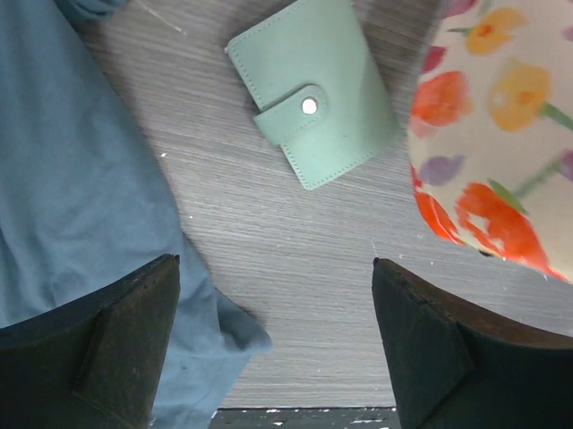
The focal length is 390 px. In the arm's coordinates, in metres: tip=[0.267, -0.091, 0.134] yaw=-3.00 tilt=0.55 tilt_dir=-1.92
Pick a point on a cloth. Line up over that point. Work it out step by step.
Cloth: pixel (39, 210)
Where the gripper would land: (226, 177)
Offset right in the image ≈ -0.107 m
Offset up in the image ≈ -0.004 m
Image right, in the arm's axes = (cos(yaw), sin(yaw)) = (cos(-3.00), sin(-3.00)) = (-0.990, -0.141)
Image up, in the arm's axes = (-sin(yaw), cos(yaw)) = (0.141, -0.990)
Move = offset right × image right + offset up × image up = -0.107 × (-0.990, -0.141) + (-0.004) × (0.141, -0.990) = (0.105, 0.019) m
Goal = tip + move = (0.267, -0.091) + (0.105, 0.019) = (0.372, -0.072) m
Distance to move = √(0.105² + 0.019²) = 0.107 m
Already lined up (within 0.02 m)? 0.107 ≥ 0.02, so no
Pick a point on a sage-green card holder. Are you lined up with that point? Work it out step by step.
Sage-green card holder: pixel (301, 55)
Where the gripper would land: (226, 177)
Offset right in the image ≈ 0.044 m
Offset up in the image ≈ 0.075 m
Image right, in the arm's axes = (cos(yaw), sin(yaw)) = (cos(-3.00), sin(-3.00)) = (-0.990, -0.141)
Image up, in the arm's axes = (-sin(yaw), cos(yaw)) = (0.141, -0.990)
Move = offset right × image right + offset up × image up = 0.044 × (-0.990, -0.141) + 0.075 × (0.141, -0.990) = (-0.033, -0.080) m
Goal = tip + move = (0.267, -0.091) + (-0.033, -0.080) = (0.234, -0.171) m
Distance to move = √((-0.033)² + (-0.080)²) = 0.087 m
Lined up (within 0.02 m)? 0.087 ≥ 0.02, so no
